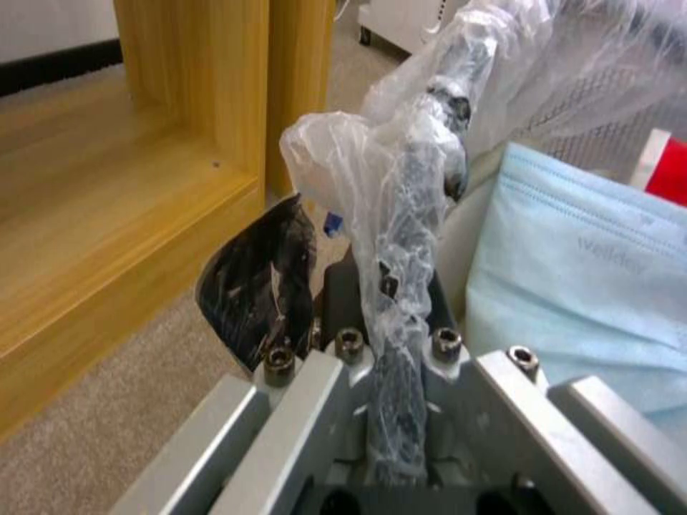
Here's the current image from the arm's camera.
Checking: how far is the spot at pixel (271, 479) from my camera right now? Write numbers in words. Seven centimetres
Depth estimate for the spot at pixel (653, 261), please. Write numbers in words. Fourteen centimetres
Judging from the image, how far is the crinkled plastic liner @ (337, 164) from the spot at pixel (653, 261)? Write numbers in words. Thirteen centimetres
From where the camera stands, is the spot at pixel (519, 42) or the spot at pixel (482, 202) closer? The spot at pixel (519, 42)
